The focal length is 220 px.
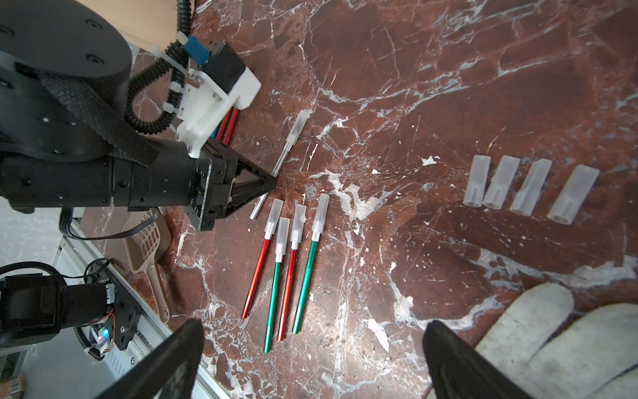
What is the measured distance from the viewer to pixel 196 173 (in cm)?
20.1

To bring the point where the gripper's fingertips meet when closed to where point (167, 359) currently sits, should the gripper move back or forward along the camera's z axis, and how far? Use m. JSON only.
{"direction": "back", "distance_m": 0.022}

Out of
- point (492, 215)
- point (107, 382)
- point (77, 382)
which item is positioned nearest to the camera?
point (492, 215)

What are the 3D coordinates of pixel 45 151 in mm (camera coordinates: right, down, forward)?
(-142, -25, 119)

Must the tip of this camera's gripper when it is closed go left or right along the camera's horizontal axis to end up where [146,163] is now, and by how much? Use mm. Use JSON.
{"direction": "left", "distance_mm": 115}

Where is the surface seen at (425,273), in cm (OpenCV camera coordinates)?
(10.2, 6.0, 19.9)

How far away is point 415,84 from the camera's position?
9.07 inches

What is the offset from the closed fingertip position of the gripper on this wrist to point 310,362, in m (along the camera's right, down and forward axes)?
(-0.001, 0.106, 0.137)

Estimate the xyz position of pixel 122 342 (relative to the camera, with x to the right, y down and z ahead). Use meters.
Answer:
(-0.314, 0.221, 0.373)

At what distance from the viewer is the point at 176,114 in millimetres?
189

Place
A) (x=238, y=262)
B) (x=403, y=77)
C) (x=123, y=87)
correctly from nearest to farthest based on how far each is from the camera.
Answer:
1. (x=123, y=87)
2. (x=403, y=77)
3. (x=238, y=262)

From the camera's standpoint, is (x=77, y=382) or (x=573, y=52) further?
(x=77, y=382)

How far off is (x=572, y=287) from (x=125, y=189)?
0.329m

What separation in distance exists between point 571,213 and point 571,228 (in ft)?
0.044

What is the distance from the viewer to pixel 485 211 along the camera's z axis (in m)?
0.187

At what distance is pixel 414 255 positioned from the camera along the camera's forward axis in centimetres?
20.5

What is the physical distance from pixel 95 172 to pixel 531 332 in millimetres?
321

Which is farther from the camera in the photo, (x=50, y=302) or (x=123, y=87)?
(x=50, y=302)

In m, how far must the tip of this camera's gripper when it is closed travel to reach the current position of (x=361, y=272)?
0.140

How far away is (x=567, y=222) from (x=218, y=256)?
0.357 metres

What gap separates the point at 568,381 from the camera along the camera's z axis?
147 millimetres

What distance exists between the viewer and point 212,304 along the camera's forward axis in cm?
30.7

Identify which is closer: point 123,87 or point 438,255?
point 123,87

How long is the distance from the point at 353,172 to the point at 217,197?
0.458 feet

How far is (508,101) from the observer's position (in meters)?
0.192

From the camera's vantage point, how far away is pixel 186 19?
0.174 metres

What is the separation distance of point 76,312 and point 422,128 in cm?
56.3
